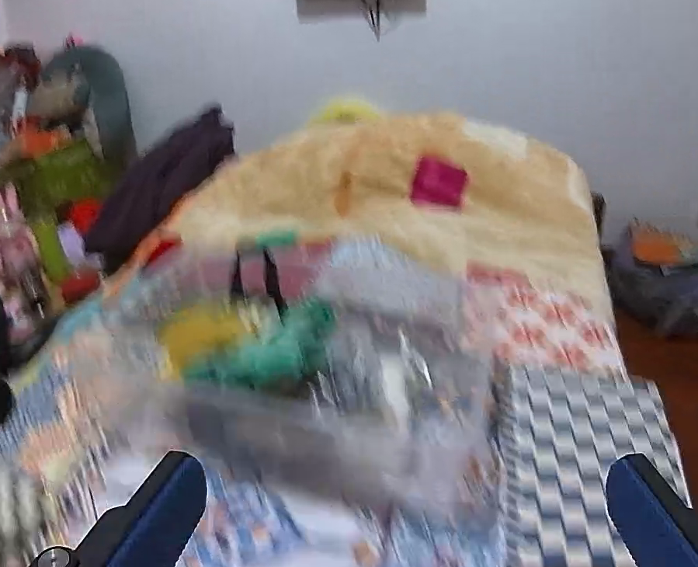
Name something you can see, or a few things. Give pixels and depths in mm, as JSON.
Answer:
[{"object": "bin", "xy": [324, 371], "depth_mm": 242}, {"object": "green plush", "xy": [269, 355], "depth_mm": 243}]

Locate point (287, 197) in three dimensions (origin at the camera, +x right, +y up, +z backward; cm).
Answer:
(-10.5, 14.5, -80.3)

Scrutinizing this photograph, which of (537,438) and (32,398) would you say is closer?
(537,438)

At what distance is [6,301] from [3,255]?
152 mm

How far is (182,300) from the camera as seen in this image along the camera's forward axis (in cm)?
39.1

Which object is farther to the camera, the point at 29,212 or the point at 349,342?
the point at 29,212

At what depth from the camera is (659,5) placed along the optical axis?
42.24 inches

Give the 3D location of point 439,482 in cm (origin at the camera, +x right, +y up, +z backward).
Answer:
(4.6, -10.3, -23.2)

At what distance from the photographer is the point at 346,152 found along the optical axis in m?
0.788

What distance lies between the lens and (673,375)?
107.0 centimetres

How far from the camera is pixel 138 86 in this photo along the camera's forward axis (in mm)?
1679

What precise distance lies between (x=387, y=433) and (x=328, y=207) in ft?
1.901

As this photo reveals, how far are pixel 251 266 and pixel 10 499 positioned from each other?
261mm

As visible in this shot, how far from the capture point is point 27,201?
4.806ft

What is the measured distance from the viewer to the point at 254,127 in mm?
1673

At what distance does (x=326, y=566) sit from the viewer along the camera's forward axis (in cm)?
22.7

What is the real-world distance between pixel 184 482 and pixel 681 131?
1.708m

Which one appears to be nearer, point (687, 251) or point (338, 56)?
point (687, 251)
